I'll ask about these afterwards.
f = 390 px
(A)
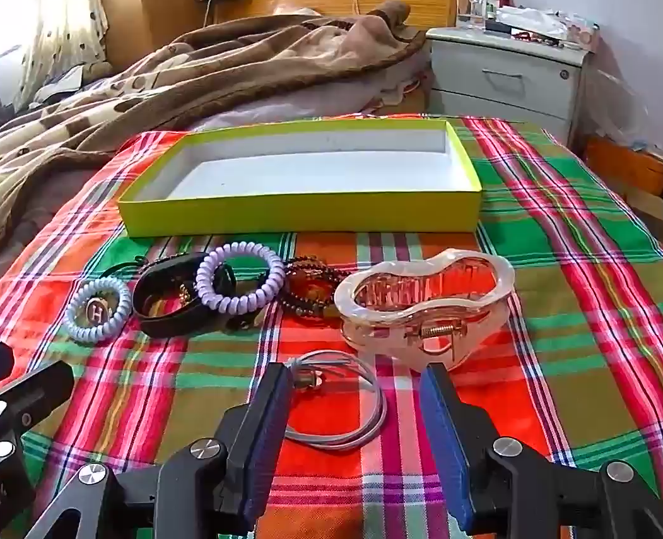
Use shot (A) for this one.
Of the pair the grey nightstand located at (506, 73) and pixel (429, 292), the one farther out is the grey nightstand located at (506, 73).
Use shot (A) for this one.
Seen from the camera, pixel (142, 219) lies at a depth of 28.1 cm.
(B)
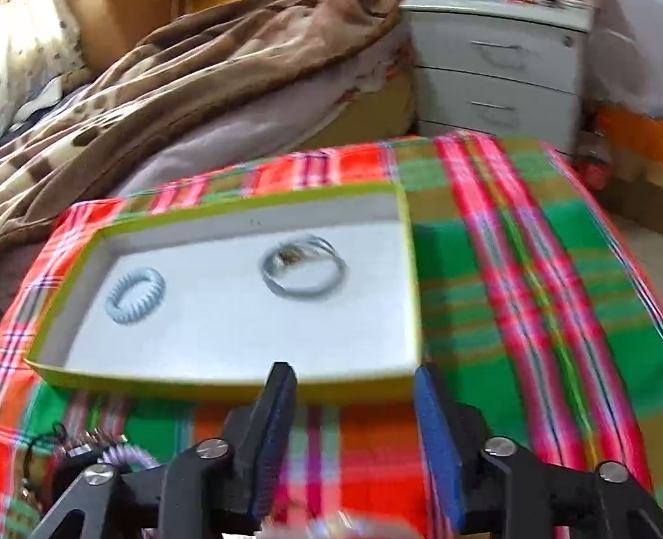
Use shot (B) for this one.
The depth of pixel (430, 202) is 29.8 cm.
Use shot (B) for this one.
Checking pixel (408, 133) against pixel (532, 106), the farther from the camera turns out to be pixel (408, 133).
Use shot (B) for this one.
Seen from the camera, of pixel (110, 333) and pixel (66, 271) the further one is pixel (66, 271).
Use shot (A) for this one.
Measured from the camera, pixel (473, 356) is 18.4 cm away.
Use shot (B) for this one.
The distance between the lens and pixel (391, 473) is 16.6 cm.
